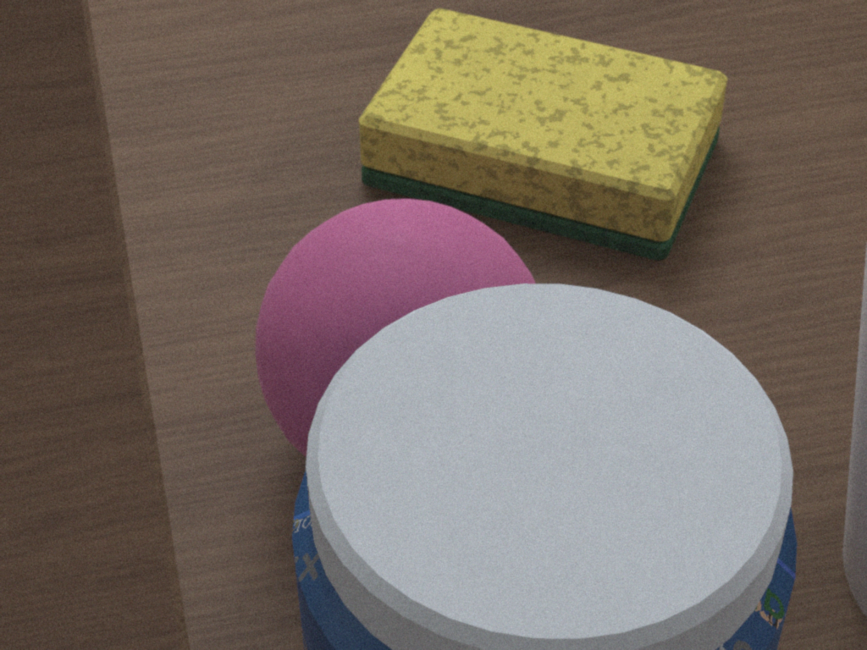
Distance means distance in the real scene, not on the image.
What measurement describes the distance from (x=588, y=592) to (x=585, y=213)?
0.699 ft

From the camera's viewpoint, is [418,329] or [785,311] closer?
[418,329]

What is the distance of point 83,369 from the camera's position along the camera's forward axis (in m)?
1.360

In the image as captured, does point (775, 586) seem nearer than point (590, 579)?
No

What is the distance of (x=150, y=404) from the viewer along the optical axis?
41.1 centimetres

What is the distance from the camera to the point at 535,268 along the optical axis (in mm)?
444

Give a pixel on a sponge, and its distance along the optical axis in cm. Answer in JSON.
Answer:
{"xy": [544, 132], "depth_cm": 44.6}

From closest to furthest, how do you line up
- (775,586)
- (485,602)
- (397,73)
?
(485,602) → (775,586) → (397,73)

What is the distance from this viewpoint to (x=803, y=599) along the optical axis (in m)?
0.369

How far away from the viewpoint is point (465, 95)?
457 mm

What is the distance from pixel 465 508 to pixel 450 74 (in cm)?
23.2

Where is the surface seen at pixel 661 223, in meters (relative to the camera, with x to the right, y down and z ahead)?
(0.060, -0.026, 0.435)

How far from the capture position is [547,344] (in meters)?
0.277

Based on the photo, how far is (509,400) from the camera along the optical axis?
0.880 ft

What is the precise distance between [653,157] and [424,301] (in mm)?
116

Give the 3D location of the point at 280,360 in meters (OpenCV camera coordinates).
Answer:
(-0.033, 0.008, 0.357)

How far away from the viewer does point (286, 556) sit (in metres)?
0.378

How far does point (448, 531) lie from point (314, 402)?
10.7 cm
